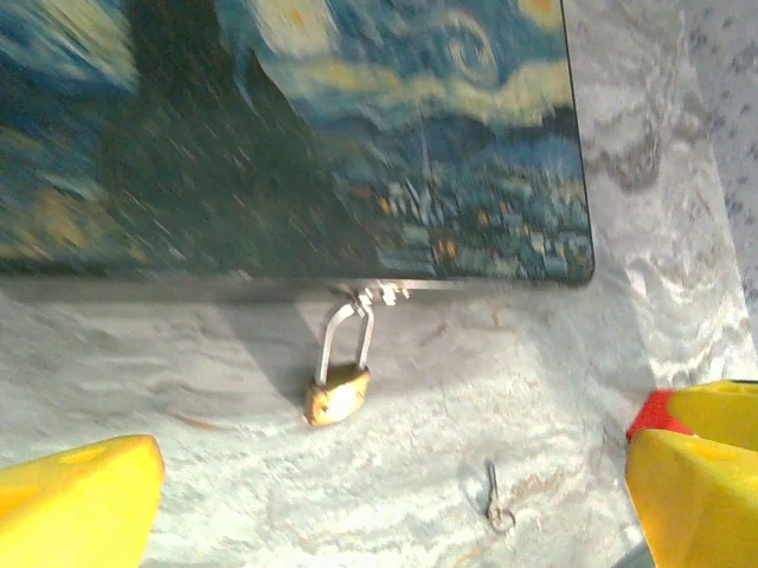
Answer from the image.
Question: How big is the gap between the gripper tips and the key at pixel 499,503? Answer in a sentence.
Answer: Right now, the key at pixel 499,503 is 9.0 inches from the gripper tips.

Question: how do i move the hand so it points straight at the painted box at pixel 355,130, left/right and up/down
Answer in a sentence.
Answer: For a straight-on approach to the painted box at pixel 355,130, shift the end effector 0.5 inches left and 2.0 inches up.

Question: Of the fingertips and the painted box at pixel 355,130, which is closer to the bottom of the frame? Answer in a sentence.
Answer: The fingertips are nearer the bottom of the frame than the painted box at pixel 355,130.

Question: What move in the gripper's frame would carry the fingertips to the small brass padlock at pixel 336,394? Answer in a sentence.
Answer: The gripper should go 1.0 inches left, 2.6 inches down and 4.0 inches forward.

